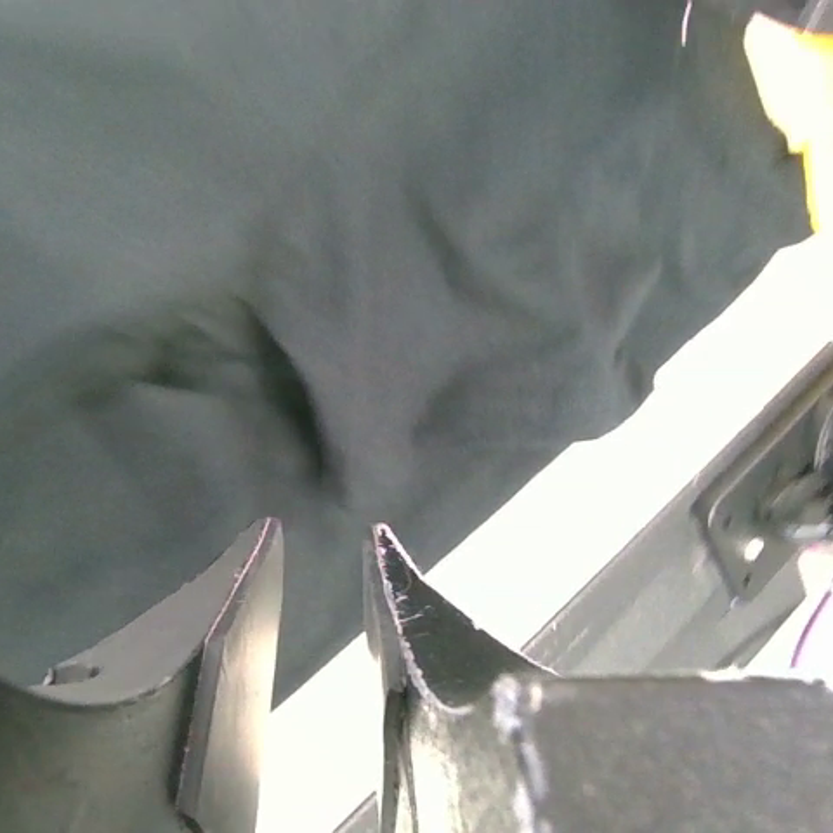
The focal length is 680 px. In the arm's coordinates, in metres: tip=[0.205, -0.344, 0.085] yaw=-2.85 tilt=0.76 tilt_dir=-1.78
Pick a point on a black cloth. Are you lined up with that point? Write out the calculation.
Black cloth: at (160, 273)
Spot straight below the gripper: (229, 457)
Gap right in the picture ≈ -0.019 m
Gap up in the picture ≈ 0.057 m
Picture right, in the arm's axes = (cos(yaw), sin(yaw)) = (cos(-2.85), sin(-2.85)) = (-0.958, -0.287)
Picture up, in the arm's axes = (-sin(yaw), cos(yaw)) = (0.287, -0.958)
Move = gap right × picture right + gap up × picture up = -0.019 × (-0.958, -0.287) + 0.057 × (0.287, -0.958) = (0.035, -0.049) m
Goal = tip + move = (0.205, -0.344) + (0.035, -0.049) = (0.240, -0.393) m
Length of the move = √(0.035² + (-0.049)²) = 0.060 m
Lined up (within 0.02 m)? 0.060 ≥ 0.02, so no
